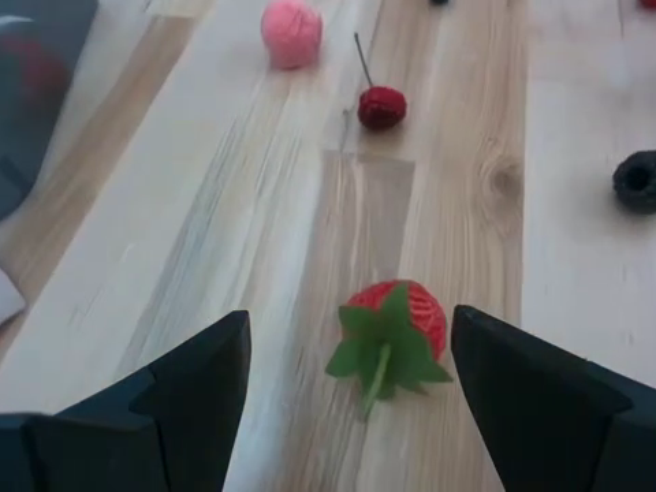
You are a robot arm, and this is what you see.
Query: For the point at column 495, row 164 and the point at column 265, row 399, how much farther from the camera is the first?
a. 5 cm
b. 9 cm
Result: a. 5 cm
Query: Is the red strawberry seen at column 397, row 325 more distant from the camera than 30 cm?
a. No
b. Yes
Result: a. No
Query: depth from camera for the point at column 356, row 368
a. 19 cm
b. 13 cm
Result: b. 13 cm
Query: camera to the point at column 226, row 343 longer than camera to the point at column 407, row 353?
a. No
b. Yes
Result: a. No
